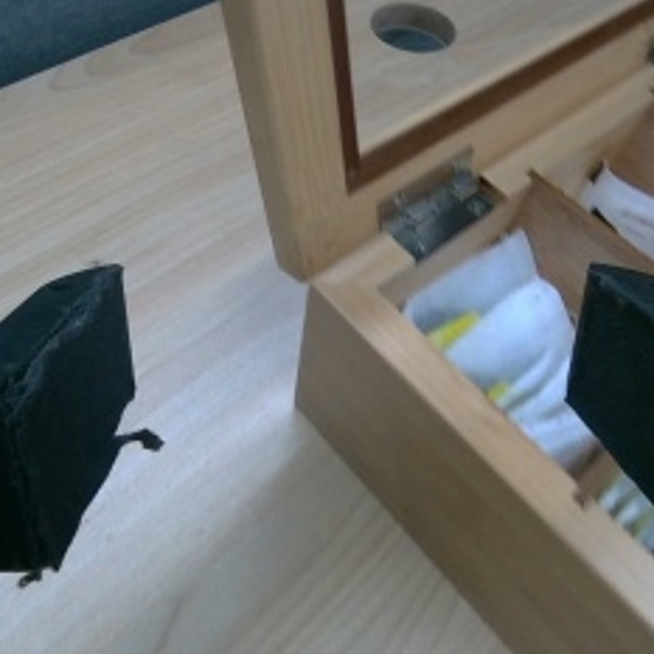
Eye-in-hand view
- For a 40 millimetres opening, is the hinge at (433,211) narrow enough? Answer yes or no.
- yes
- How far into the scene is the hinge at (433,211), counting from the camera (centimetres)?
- 17.4 centimetres
